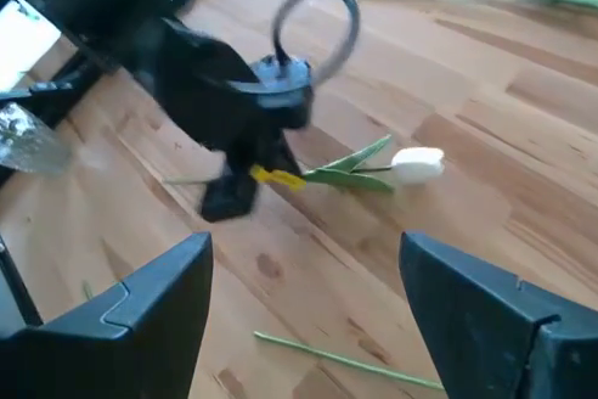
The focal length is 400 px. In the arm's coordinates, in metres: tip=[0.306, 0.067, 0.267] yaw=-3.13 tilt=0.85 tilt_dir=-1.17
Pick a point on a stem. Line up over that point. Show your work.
Stem: pixel (365, 367)
Going straight down, the gripper lands at: (416, 319)
Offset right in the image ≈ -0.047 m
Offset up in the image ≈ -0.039 m
Image right, in the arm's axes = (cos(yaw), sin(yaw)) = (cos(-3.13), sin(-3.13)) = (-1.000, -0.012)
Image up, in the arm's axes = (-sin(yaw), cos(yaw)) = (0.012, -1.000)
Move = offset right · image right + offset up · image up = -0.047 · (-1.000, -0.012) + (-0.039) · (0.012, -1.000) = (0.047, 0.040) m
Target = tip + move = (0.306, 0.067) + (0.047, 0.040) = (0.353, 0.107) m
Distance to move = √(0.047² + 0.040²) = 0.062 m
Lined up to begin with (within 0.02 m)? 0.062 ≥ 0.02, so no
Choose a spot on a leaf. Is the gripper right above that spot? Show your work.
Leaf: pixel (333, 178)
Going straight down, the gripper lands at: (416, 319)
Offset right in the image ≈ -0.065 m
Offset up in the image ≈ 0.144 m
Image right, in the arm's axes = (cos(yaw), sin(yaw)) = (cos(-3.13), sin(-3.13)) = (-1.000, -0.012)
Image up, in the arm's axes = (-sin(yaw), cos(yaw)) = (0.012, -1.000)
Move = offset right · image right + offset up · image up = -0.065 · (-1.000, -0.012) + 0.144 · (0.012, -1.000) = (0.067, -0.143) m
Target = tip + move = (0.306, 0.067) + (0.067, -0.143) = (0.373, -0.076) m
Distance to move = √(0.067² + (-0.143)²) = 0.158 m
Lined up (within 0.02 m)? 0.158 ≥ 0.02, so no
